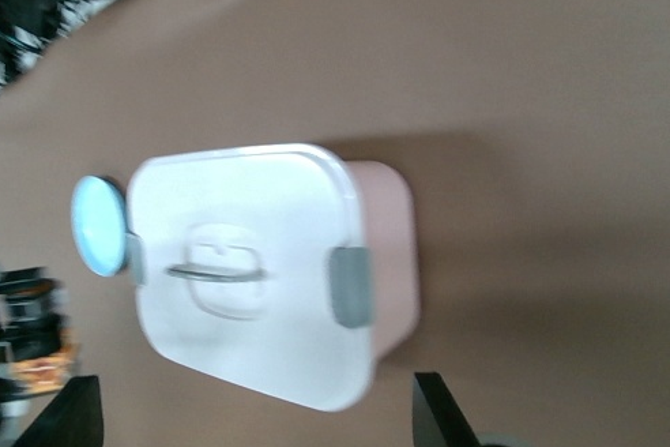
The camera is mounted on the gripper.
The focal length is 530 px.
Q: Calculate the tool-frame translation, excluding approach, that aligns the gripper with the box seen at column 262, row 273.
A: 14 millimetres to the left, 53 millimetres down.
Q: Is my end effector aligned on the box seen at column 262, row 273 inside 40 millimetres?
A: No.
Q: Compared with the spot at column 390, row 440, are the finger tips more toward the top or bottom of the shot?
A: Top.
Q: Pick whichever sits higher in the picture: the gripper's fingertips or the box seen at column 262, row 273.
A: The box seen at column 262, row 273.
